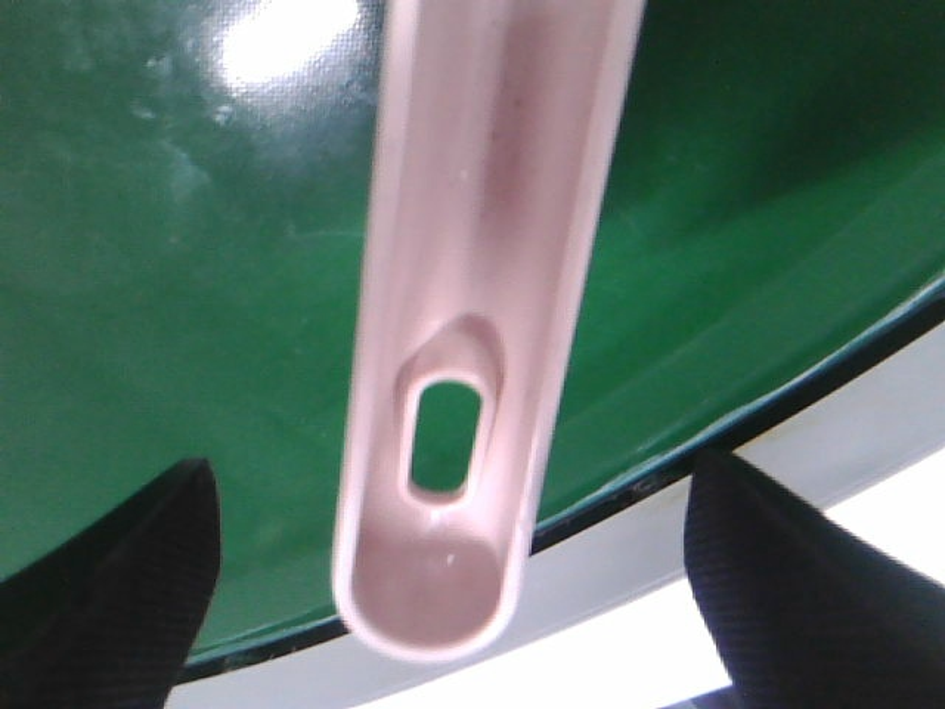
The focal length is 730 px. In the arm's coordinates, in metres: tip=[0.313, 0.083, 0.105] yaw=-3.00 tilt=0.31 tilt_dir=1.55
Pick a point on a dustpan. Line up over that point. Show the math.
Dustpan: at (473, 222)
Spot straight below the gripper: (456, 479)
Gap right in the image ≈ 0.001 m
Gap up in the image ≈ 0.027 m
Image right, in the arm's axes = (cos(yaw), sin(yaw)) = (cos(-3.00), sin(-3.00)) = (-0.990, -0.141)
Image up, in the arm's axes = (-sin(yaw), cos(yaw)) = (0.141, -0.990)
Move = gap right · image right + gap up · image up = 0.001 · (-0.990, -0.141) + 0.027 · (0.141, -0.990) = (0.003, -0.027) m
Target = tip + move = (0.313, 0.083) + (0.003, -0.027) = (0.316, 0.056) m
Length of the move = √(0.003² + (-0.027)²) = 0.027 m
Already lined up (within 0.02 m)? 0.027 ≥ 0.02, so no
